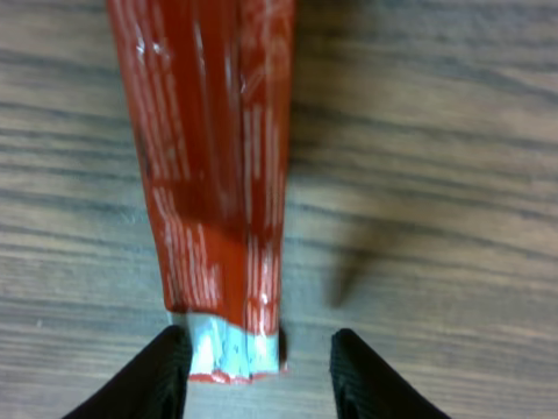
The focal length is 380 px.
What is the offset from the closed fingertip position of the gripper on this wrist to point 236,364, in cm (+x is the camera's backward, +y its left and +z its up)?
(-0.6, 0.7, -0.7)

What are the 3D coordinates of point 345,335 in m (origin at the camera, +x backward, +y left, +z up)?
(-0.087, -0.015, -0.029)

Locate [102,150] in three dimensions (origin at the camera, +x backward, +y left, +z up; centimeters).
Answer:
(-7.6, 3.6, 1.2)

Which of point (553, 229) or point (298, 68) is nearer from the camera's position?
point (298, 68)

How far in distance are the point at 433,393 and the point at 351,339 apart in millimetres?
66

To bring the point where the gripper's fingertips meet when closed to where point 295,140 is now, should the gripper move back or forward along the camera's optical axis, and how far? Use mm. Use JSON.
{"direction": "back", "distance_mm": 18}

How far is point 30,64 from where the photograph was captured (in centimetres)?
6.6

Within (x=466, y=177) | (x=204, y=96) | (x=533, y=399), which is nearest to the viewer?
(x=204, y=96)

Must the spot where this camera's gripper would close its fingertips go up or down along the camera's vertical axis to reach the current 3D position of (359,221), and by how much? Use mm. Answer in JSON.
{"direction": "up", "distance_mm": 32}

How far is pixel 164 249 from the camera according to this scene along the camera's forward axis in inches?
3.19

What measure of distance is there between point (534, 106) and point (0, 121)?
105 millimetres

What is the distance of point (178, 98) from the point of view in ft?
0.203

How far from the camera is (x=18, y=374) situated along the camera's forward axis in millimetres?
117

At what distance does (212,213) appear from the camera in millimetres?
74

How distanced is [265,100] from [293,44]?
0.011m

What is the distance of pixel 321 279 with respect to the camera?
0.098 metres

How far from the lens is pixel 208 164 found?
0.069m

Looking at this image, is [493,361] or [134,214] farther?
[493,361]

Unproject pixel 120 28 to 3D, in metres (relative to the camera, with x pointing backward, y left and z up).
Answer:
(-0.060, 0.026, 0.030)

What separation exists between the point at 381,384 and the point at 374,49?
0.058 metres

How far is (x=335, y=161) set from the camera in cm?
8.0

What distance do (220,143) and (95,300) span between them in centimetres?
6.3

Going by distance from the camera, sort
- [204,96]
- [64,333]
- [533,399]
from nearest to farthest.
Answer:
1. [204,96]
2. [64,333]
3. [533,399]

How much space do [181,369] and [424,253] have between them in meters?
0.065

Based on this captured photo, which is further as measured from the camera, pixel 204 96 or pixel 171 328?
pixel 171 328

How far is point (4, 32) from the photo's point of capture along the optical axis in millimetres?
63

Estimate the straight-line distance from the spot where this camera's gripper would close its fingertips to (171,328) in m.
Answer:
0.023
